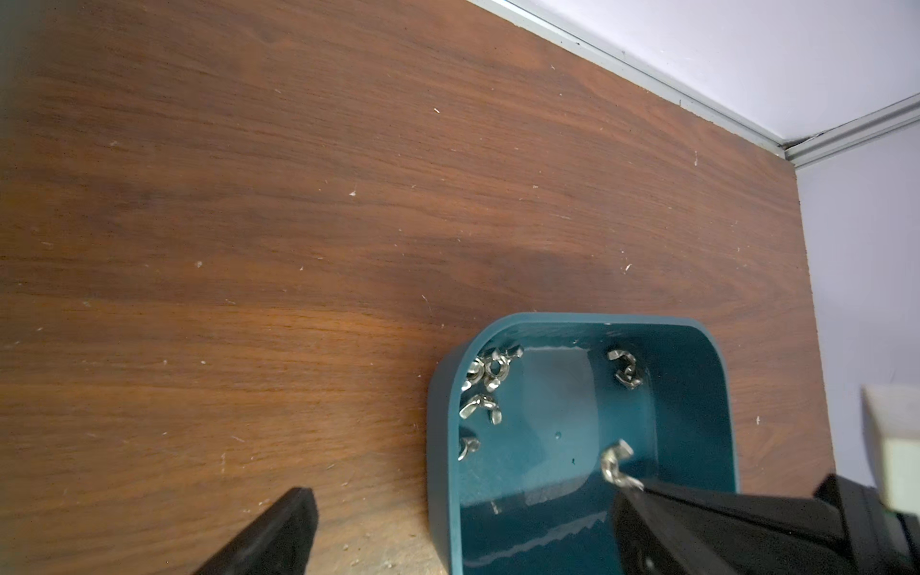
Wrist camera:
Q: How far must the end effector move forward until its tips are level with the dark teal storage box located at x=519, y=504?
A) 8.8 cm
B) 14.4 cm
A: A
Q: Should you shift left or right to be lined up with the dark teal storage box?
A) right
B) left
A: A
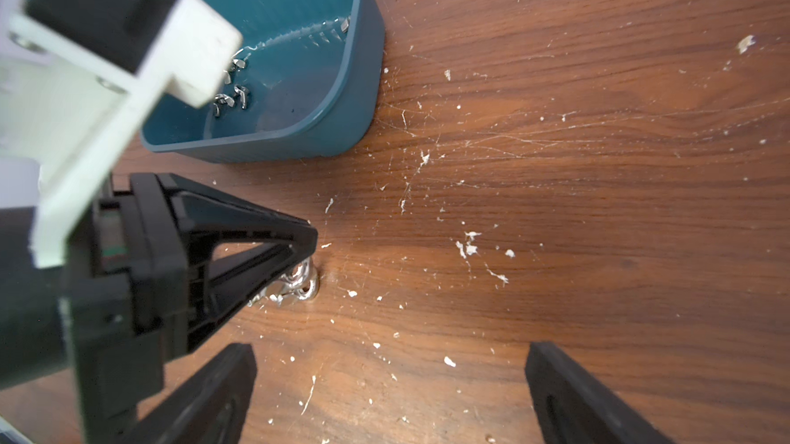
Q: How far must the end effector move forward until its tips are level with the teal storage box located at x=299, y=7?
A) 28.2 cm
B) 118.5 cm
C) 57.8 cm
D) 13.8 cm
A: A
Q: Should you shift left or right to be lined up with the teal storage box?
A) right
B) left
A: B
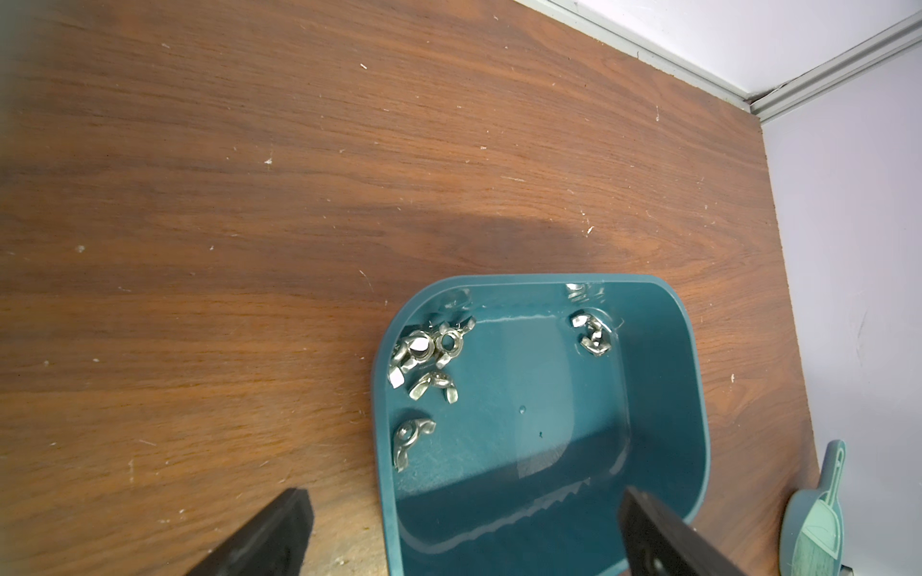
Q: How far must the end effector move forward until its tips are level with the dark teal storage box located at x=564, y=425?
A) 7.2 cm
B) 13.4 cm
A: B
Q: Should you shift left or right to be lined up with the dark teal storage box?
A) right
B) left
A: A
